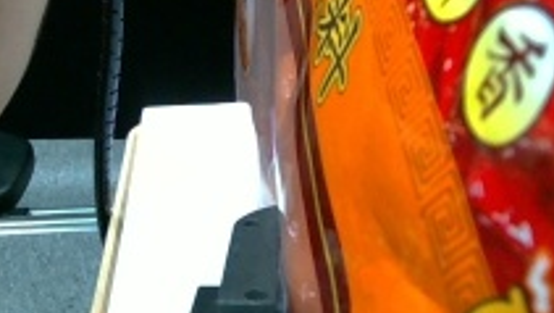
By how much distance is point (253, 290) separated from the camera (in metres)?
0.09

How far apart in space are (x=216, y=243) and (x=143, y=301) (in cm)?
6.4

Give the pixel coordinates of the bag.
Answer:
[421, 224]

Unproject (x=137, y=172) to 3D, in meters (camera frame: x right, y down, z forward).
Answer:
(-0.105, 0.013, 0.436)

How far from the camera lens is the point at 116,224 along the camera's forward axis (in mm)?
390

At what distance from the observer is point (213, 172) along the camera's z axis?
17.17 inches

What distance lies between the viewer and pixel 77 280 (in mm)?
1263

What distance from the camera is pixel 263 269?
0.321 ft

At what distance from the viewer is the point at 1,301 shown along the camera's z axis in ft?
3.98

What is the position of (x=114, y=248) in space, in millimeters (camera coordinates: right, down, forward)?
(-106, 60, 372)

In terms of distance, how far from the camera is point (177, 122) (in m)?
0.49

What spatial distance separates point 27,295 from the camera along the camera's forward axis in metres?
1.23
